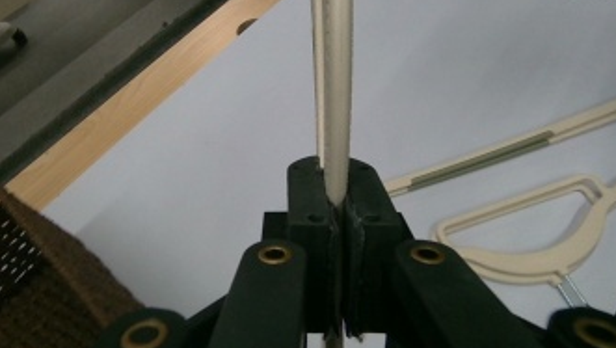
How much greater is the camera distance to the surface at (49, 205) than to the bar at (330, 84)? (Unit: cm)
35.5 cm.
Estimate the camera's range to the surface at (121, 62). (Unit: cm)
149.0 cm.
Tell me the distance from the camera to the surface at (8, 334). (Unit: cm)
35.6 cm.
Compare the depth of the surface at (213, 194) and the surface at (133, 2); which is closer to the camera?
The surface at (213, 194).
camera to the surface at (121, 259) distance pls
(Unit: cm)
39.2 cm.
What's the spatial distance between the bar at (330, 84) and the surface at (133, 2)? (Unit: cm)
192.4 cm.
